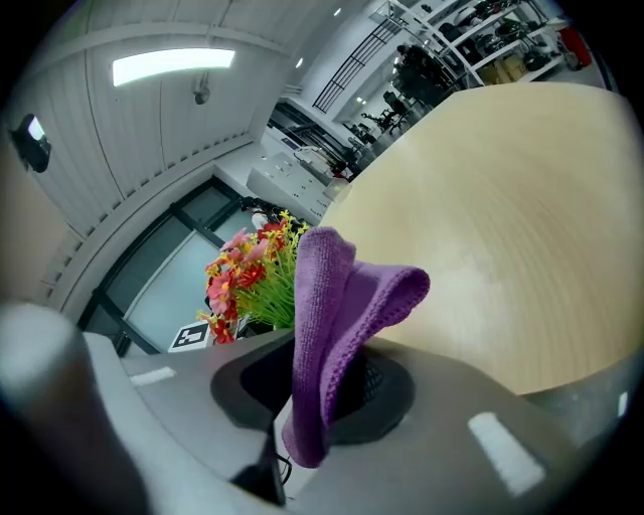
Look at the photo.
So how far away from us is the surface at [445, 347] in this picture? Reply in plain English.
Relative to the camera, the surface at [445, 347] sits at a depth of 3.9 inches.
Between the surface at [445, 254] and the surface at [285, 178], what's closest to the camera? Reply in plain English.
Looking at the surface at [445, 254] and the surface at [285, 178], the camera sits closer to the surface at [445, 254].
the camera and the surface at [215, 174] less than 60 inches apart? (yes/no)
No.
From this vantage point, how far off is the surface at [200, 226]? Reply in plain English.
The distance between the lens and the surface at [200, 226] is 78.6 inches.
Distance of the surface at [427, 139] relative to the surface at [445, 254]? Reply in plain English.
In the real scene, the surface at [445, 254] and the surface at [427, 139] are separated by 18.8 inches, point to point.
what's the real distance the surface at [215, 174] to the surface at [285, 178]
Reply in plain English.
The straight-line distance between the surface at [215, 174] and the surface at [285, 178] is 55.0 inches.
